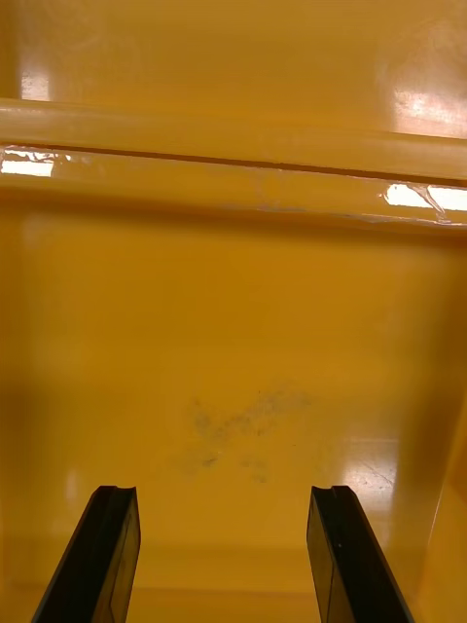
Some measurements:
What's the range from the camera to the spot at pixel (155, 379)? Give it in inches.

9.3 in

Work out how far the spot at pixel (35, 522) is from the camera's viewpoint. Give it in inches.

10.2 in

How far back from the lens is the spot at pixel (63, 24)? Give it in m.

0.189 m

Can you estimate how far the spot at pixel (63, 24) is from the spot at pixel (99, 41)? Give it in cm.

1.9 cm

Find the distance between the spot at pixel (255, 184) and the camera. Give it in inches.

5.9 in

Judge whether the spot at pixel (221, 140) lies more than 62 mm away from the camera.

Yes

